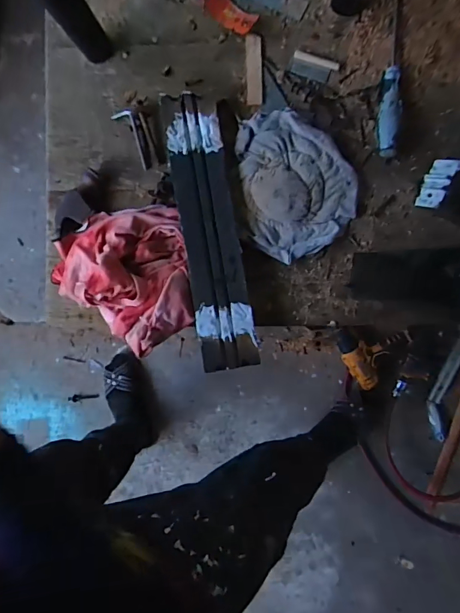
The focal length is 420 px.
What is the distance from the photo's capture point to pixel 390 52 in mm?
530

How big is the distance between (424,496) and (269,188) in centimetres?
90.7

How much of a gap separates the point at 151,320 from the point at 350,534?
2.981 feet

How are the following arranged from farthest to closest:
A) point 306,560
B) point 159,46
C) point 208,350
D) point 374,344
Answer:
1. point 306,560
2. point 374,344
3. point 159,46
4. point 208,350

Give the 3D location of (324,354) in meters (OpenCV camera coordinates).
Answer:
(0.242, 0.125, 1.061)

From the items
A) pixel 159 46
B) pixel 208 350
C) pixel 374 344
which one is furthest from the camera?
pixel 374 344

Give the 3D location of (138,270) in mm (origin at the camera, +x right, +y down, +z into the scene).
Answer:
(-113, -44, 526)

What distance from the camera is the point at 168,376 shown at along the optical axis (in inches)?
46.49

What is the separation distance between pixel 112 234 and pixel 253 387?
27.31 inches

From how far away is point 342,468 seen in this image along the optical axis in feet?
3.499

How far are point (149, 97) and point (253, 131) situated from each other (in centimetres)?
15.1

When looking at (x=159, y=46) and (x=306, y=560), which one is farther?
(x=306, y=560)

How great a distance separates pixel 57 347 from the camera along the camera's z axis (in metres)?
1.220

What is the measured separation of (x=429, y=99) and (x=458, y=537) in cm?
100.9

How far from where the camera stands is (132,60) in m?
0.561

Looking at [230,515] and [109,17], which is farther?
[109,17]

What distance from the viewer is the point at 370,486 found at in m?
1.034

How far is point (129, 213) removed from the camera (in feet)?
1.738

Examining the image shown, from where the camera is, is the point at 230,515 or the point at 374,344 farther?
the point at 374,344

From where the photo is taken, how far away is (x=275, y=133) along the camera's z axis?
1.738 ft

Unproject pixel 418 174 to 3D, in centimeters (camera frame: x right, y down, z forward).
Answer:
(24.2, -16.9, 52.9)

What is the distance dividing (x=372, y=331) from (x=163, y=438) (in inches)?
24.98

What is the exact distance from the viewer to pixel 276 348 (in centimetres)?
110.5
